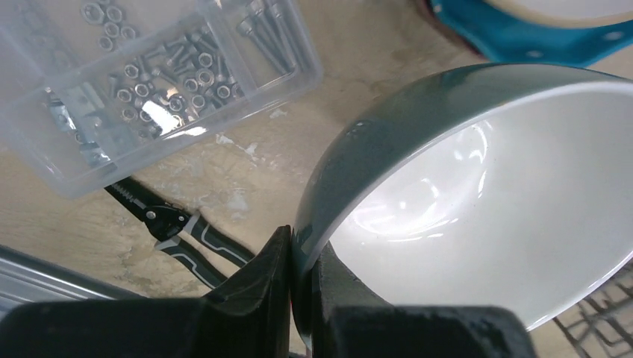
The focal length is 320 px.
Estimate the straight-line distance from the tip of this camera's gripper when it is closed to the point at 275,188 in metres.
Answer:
0.14

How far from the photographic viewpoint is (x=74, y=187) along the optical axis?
0.27 meters

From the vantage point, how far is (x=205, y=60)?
0.740 feet

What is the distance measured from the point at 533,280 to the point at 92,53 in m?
0.31

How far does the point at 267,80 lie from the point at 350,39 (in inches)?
2.65

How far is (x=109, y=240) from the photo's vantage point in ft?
0.96

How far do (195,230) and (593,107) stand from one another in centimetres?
27.8

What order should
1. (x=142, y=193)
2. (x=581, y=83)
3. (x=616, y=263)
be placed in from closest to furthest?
(x=581, y=83)
(x=616, y=263)
(x=142, y=193)

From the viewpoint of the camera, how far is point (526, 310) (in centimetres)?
17.1

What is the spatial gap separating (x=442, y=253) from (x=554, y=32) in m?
0.16

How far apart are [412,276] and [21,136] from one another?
0.30 m

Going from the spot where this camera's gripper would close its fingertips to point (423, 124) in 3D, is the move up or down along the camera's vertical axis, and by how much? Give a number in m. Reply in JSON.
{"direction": "up", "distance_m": 0.040}

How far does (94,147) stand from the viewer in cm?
24.5

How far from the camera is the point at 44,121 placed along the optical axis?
0.769 ft

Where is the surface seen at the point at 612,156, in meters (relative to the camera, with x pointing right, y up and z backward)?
(0.120, 0.010, -0.131)

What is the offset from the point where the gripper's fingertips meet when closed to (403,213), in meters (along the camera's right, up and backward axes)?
(0.054, 0.006, -0.033)

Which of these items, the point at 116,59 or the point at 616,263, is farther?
the point at 116,59

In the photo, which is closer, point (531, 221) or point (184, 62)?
point (531, 221)

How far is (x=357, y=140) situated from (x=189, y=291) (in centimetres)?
29.9

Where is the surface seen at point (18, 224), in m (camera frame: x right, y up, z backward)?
(-0.264, -0.039, -0.278)

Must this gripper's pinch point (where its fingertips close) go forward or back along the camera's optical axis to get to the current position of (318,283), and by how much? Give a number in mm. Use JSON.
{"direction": "back", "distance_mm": 65}

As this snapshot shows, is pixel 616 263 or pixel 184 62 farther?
pixel 184 62

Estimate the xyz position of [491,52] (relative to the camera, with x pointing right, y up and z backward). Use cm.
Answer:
(10.8, 8.1, -20.1)

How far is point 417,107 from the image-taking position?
9.8 cm

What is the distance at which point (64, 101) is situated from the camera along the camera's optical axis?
0.23 m

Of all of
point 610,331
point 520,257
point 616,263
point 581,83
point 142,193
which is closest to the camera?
point 581,83

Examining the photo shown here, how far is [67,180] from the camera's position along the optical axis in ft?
0.86
